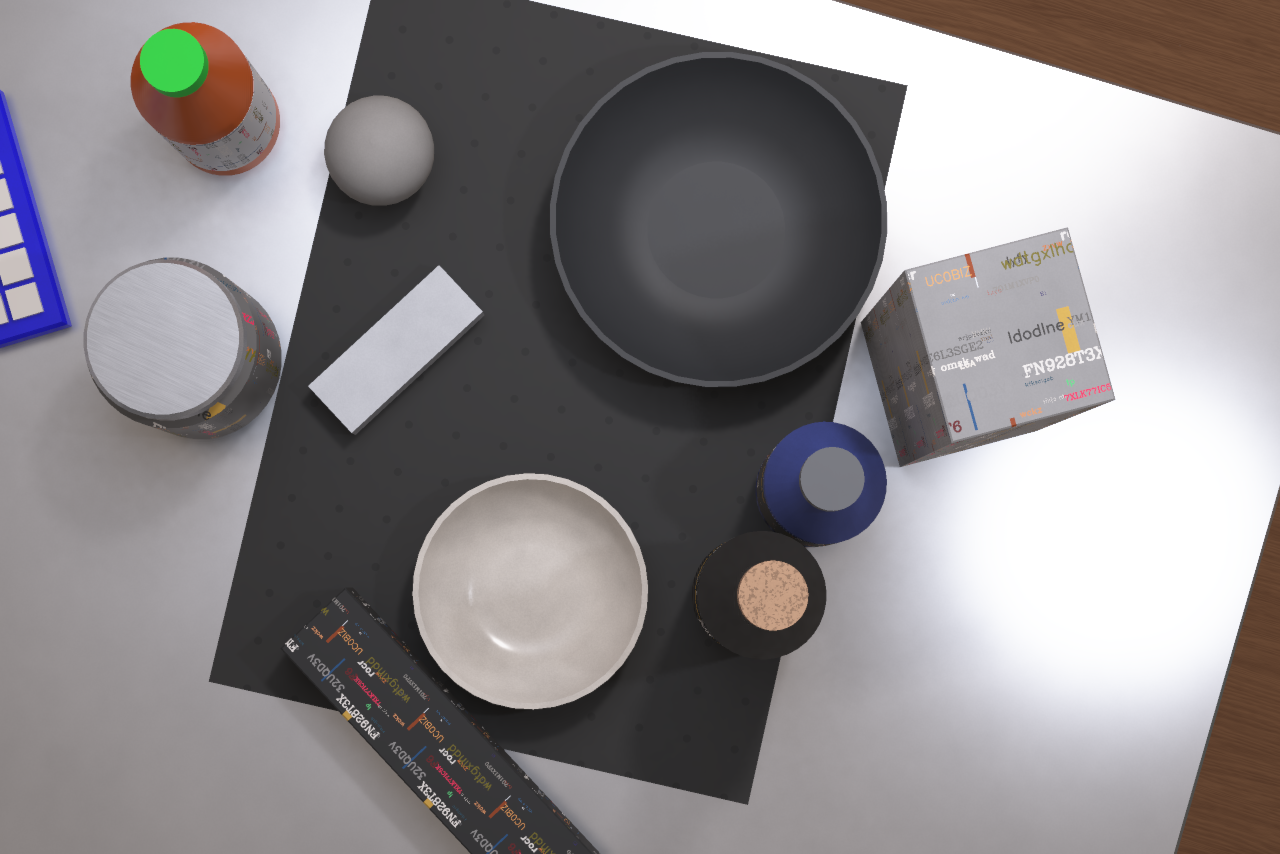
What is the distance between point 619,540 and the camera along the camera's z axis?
1.27 m

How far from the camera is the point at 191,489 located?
1.30 m

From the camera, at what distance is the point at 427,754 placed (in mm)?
1250

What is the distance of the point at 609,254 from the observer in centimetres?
129.2

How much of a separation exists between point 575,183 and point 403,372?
132 mm

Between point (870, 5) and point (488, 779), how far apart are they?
107.0 cm

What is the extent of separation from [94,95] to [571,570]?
1.171ft

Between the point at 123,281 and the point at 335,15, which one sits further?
the point at 335,15

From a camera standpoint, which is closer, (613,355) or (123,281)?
(123,281)

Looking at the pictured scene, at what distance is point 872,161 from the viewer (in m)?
1.26

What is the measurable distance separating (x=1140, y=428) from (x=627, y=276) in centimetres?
28.1

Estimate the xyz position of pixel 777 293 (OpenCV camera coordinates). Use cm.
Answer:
(7.2, -7.0, 129.8)

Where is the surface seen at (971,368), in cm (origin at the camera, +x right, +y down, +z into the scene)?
(14.6, -2.6, 108.5)

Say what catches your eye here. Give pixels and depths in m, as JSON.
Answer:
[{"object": "block", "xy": [396, 350], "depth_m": 1.283}, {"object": "bowl", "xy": [530, 591], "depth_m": 1.288}]

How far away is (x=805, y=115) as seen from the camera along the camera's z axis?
1.28 metres

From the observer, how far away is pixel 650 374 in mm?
1300

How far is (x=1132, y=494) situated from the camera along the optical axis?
1296 millimetres
